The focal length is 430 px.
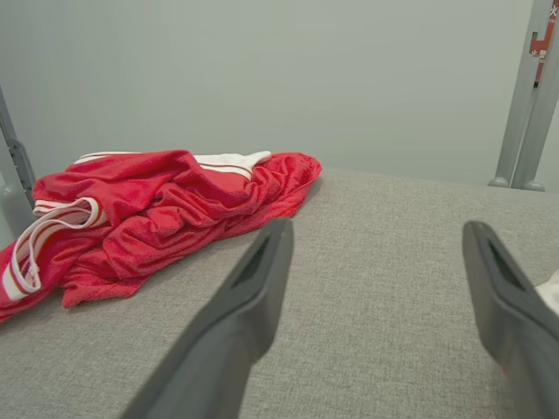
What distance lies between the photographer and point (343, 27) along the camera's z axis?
2.316ft

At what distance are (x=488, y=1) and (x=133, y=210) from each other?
617 mm

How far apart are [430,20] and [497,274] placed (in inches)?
27.42

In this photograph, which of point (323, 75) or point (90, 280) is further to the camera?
point (323, 75)

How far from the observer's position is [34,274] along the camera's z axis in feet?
1.017

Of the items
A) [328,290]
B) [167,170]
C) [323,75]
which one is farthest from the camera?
[323,75]

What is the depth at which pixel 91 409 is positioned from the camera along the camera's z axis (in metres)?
0.248

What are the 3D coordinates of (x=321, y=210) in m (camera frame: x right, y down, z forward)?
(0.041, 0.001, 0.406)

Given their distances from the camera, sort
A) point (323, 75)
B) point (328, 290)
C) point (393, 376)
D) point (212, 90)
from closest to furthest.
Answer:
point (393, 376) → point (328, 290) → point (323, 75) → point (212, 90)

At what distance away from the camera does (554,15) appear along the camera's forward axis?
60.0cm

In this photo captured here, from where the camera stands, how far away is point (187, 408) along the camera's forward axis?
0.064m

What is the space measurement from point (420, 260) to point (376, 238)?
46 millimetres

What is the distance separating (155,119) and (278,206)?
22.94 inches

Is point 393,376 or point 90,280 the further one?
point 90,280

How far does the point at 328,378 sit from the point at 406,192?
0.813 ft

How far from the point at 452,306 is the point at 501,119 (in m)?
0.555

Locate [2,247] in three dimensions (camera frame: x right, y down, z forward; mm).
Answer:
(-444, 61, 769)

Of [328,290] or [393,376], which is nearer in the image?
[393,376]

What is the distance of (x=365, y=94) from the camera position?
0.750 metres

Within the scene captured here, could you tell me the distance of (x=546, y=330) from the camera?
0.217 feet

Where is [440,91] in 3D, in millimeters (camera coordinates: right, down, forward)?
(283, -211, 707)

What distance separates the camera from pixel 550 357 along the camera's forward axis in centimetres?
6.2

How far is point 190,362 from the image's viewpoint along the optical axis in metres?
0.070
